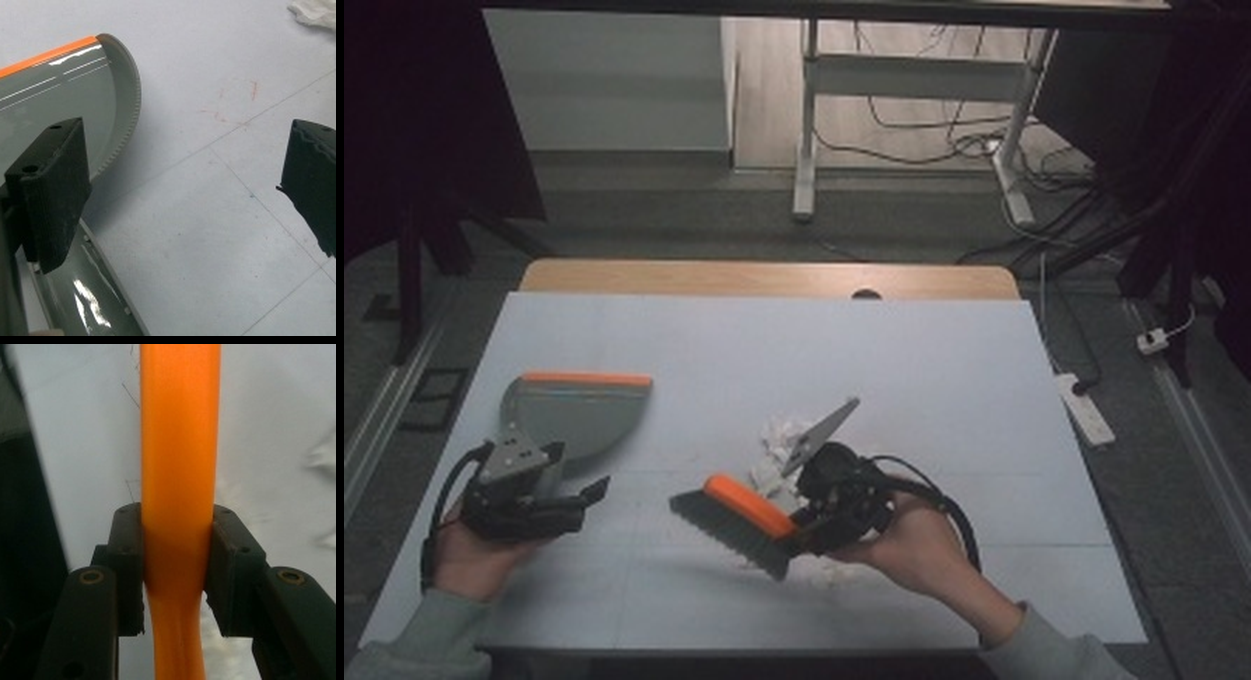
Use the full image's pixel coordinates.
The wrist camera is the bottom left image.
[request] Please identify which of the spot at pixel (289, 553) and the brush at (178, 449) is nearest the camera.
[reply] the brush at (178, 449)
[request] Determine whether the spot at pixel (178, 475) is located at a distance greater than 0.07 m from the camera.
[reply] yes
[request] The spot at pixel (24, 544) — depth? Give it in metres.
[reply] 0.23 m
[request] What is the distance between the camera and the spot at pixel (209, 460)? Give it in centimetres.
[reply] 9 cm
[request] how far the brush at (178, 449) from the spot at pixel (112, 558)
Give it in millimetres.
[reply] 34 mm
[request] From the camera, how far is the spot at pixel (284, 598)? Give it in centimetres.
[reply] 7 cm
